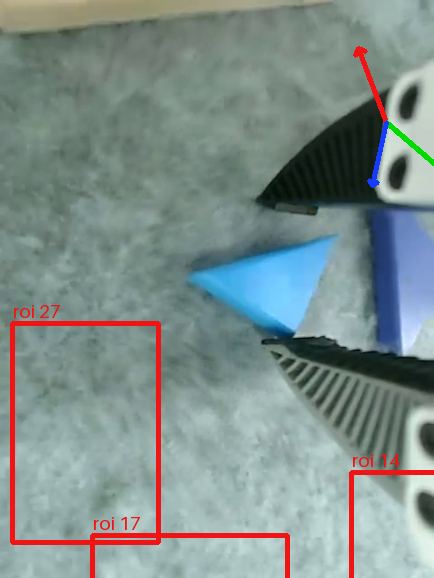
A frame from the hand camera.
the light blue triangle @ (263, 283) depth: 4.3 inches
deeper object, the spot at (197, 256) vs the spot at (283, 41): The spot at (283, 41)
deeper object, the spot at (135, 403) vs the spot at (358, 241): The spot at (358, 241)
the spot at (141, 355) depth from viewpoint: 4.0 inches
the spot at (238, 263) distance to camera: 4.3 inches
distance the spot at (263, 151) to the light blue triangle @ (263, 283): 1.7 inches
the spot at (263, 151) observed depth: 4.9 inches
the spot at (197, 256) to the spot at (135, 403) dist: 1.6 inches
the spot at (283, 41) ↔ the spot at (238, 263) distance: 3.1 inches
